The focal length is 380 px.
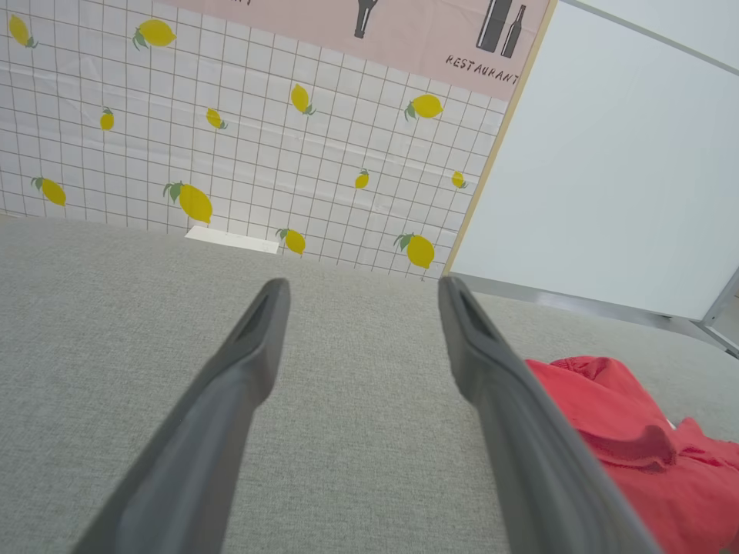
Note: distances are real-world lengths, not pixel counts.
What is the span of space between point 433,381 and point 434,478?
0.285ft

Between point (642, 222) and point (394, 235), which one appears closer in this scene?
point (394, 235)

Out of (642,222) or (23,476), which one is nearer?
(23,476)

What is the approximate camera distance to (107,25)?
68.3 cm

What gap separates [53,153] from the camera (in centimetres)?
79.4

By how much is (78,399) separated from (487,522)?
26.0cm

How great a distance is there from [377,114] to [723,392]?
0.75 metres

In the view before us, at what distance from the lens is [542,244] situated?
3.899 ft

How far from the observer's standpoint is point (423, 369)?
1.079ft

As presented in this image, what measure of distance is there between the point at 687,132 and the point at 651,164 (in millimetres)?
119

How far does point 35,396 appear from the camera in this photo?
21.3cm

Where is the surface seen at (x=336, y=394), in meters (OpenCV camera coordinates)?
(-0.025, 0.086, 0.279)

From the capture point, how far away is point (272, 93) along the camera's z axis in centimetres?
78.5

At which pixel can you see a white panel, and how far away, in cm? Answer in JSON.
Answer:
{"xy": [627, 177], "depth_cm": 110.3}

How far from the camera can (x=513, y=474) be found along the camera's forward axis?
0.215 feet

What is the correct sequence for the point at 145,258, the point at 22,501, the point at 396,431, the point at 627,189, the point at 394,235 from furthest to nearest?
the point at 627,189 > the point at 394,235 > the point at 145,258 > the point at 396,431 > the point at 22,501

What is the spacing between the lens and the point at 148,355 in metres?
0.26

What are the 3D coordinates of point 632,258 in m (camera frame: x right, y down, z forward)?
(0.854, -0.061, 1.252)
